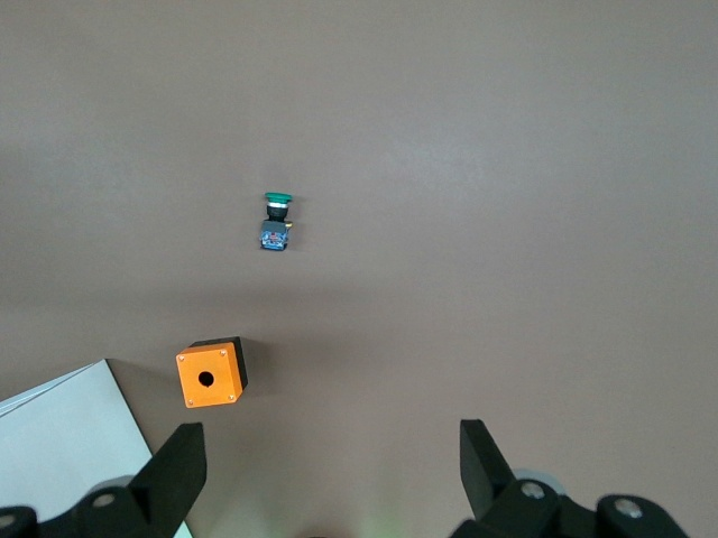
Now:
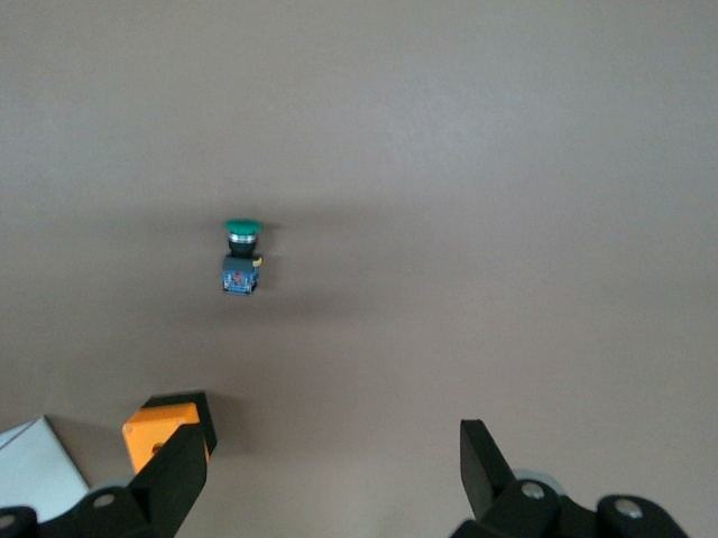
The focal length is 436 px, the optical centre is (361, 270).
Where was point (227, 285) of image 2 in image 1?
[264, 242]
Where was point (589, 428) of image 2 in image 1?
[559, 369]
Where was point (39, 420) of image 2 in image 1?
[100, 362]
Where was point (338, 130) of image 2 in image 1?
[354, 123]
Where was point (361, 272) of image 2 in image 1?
[371, 235]
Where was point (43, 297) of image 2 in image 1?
[114, 256]
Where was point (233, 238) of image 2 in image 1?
[270, 205]
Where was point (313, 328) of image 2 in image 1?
[331, 282]
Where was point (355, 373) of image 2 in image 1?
[365, 320]
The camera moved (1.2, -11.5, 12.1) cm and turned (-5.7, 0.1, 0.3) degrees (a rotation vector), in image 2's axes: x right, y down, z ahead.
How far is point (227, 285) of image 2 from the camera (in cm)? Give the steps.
In image 1: (264, 242)
Lens distortion: small
With the camera's turn undone = (264, 242) rotated by (5.7, -0.1, -0.3) degrees = (262, 199)
Shift in y = 199 - 285 = -86 px
Pixels from centre = 199 - 270 = -71 px
Depth = (focal length * move down - pixels from centre * move ahead) / shift = (436 * (-11.5) - (-71) * 12.1) / (-86) = (-5014 - (-859.1)) / (-86) = -4154.9 / (-86) = 48.3 cm
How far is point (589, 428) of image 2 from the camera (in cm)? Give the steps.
In image 1: (559, 369)
Lens distortion: small
With the camera's turn undone = (559, 369) rotated by (5.7, -0.1, -0.3) degrees = (555, 323)
Shift in y = 323 - 428 = -105 px
Pixels from centre = 323 - 270 = 53 px
Depth = (focal length * move down - pixels from centre * move ahead) / shift = (436 * (-11.5) - 53 * 12.1) / (-105) = (-5014 - 641.3) / (-105) = -5655.3 / (-105) = 53.9 cm
